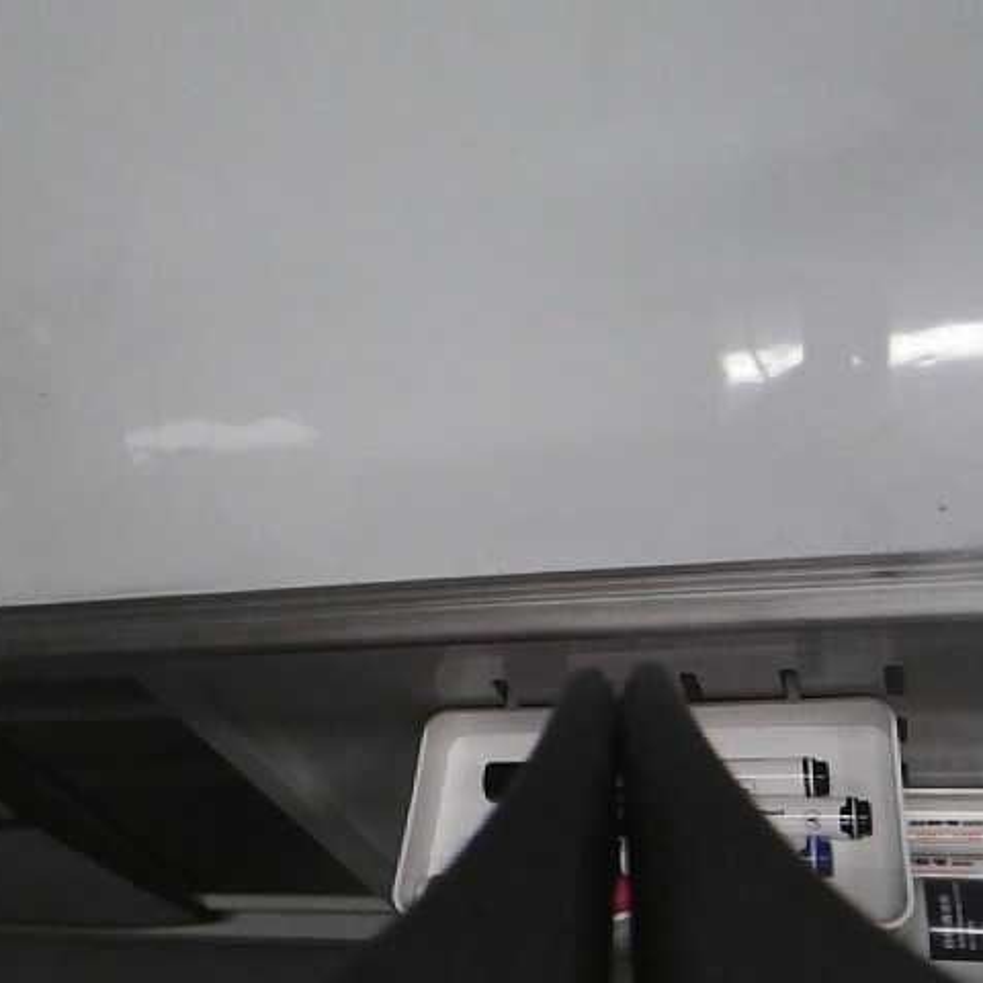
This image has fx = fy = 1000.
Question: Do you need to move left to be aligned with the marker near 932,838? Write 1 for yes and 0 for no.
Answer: 0

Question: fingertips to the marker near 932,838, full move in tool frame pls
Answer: right by 0.137 m; down by 0.225 m; forward by 0.244 m

